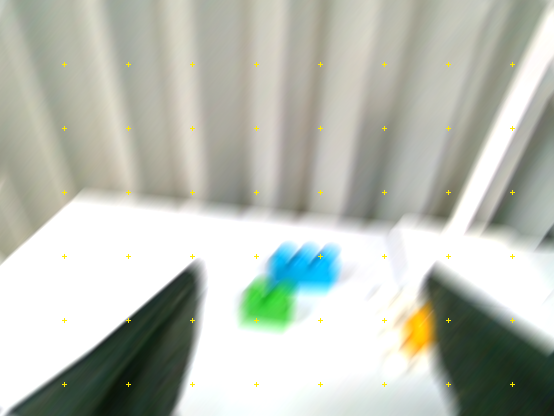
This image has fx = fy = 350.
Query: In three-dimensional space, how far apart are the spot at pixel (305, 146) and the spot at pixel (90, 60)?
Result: 0.417 m
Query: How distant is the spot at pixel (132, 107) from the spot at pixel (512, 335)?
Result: 0.695 m
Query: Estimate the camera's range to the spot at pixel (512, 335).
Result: 0.071 m
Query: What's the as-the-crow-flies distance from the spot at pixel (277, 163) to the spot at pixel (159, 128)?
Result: 0.243 m
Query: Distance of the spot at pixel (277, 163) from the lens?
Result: 0.666 m
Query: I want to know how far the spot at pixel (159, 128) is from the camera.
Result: 0.678 m
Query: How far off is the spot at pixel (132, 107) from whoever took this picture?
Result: 0.646 m
